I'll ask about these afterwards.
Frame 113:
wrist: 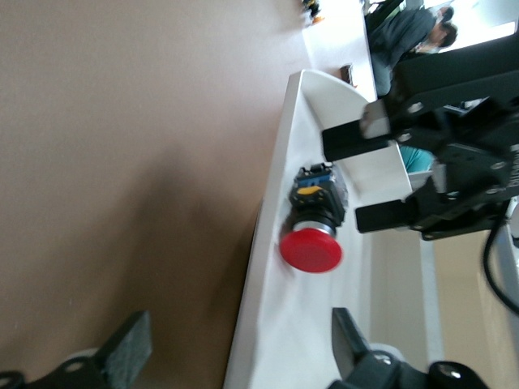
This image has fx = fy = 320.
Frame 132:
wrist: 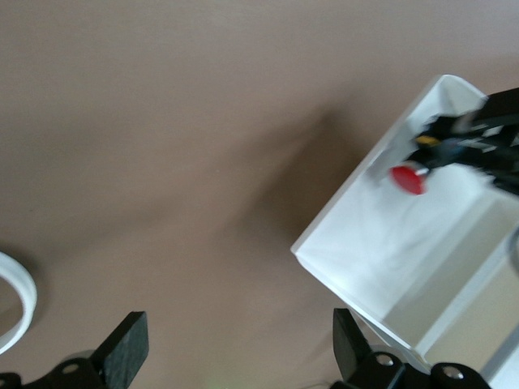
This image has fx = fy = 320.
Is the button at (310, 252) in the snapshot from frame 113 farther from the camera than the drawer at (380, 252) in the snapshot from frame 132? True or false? false
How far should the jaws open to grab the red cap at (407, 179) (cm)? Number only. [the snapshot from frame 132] 4.1
